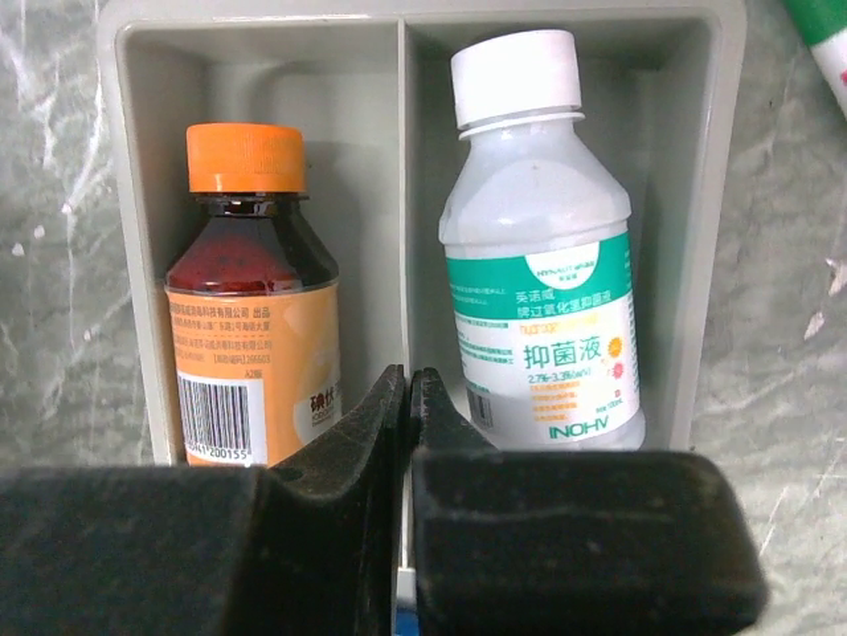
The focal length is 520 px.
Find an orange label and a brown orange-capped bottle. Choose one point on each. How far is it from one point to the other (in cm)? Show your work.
Orange label: at (257, 357), depth ≈ 12.8 cm
Brown orange-capped bottle: at (252, 290), depth ≈ 12.5 cm
Offset across the image ≈ 1.6 cm
Depth offset = 12.8 − 12.5 = 0.3 cm
Straight-line distance = √(offset across the image² + depth offset²) = √(1.6² + 0.3²) = 1.6 cm
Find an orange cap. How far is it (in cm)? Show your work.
Position in the image: (233, 158)
Edges: (188, 157), (303, 158)
Apparent size = √((303 − 188)² + (158 − 157)²) = 115 px
Real size ≈ 2.7 cm
Depth = focal length × real size / apparent size = 520 × 2.7 / 115 = 12.2 cm
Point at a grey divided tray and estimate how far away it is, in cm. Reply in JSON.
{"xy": [354, 72], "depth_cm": 14.8}
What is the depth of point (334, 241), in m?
0.161
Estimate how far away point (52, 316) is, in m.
0.177
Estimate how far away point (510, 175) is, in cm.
11.6
